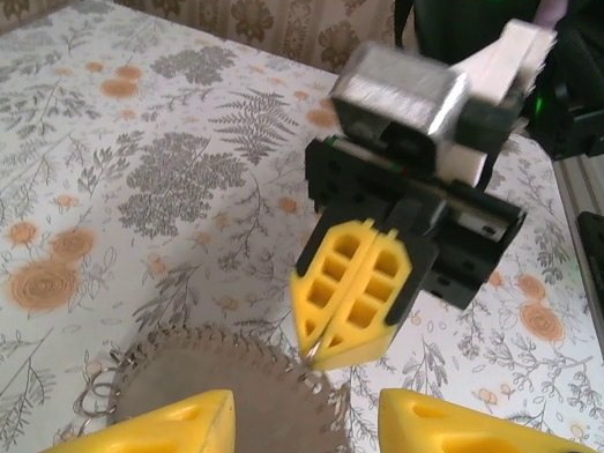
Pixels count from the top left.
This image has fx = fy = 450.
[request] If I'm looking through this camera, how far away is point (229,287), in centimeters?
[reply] In this image, the depth of point (229,287) is roughly 34.6 centimeters.
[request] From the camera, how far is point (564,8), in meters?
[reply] Measured from the camera, point (564,8) is 0.212 meters away.
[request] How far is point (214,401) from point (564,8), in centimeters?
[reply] Point (564,8) lies at a distance from point (214,401) of about 23.2 centimeters.
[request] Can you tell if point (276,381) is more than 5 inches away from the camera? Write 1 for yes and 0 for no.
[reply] 1
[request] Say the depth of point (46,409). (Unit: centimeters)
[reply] Point (46,409) appears at a camera distance of 25.5 centimeters.
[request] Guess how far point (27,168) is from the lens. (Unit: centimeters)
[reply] The distance from the camera to point (27,168) is 39.4 centimeters.
